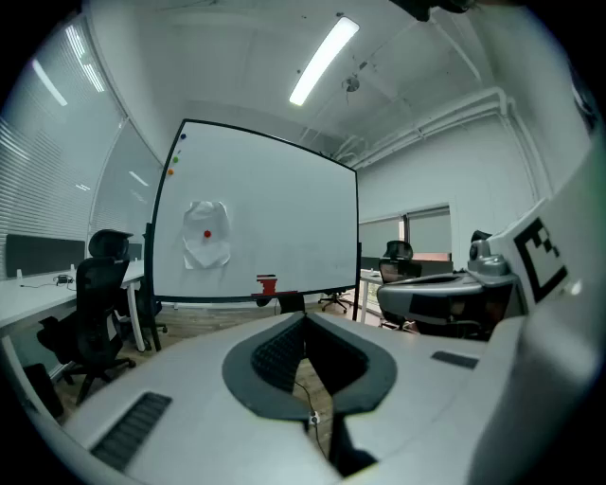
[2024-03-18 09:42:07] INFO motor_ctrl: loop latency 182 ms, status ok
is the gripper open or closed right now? it looks open, with a gap between the two dark jaws.
Does the spot at (322,322) fall at a range of less than 20 cm from the camera? Yes or no? yes
Along the viewing direction, how far away is the paper located at (213,251)? 57.3 cm
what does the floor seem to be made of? wood or wood-look planks
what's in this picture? a fisheye view of an office with a big whiteboard on a stand, some black office chairs and desks, and part of the robot's own hardware in the foreground.
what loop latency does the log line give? the log gives a loop latency of 182 ms.
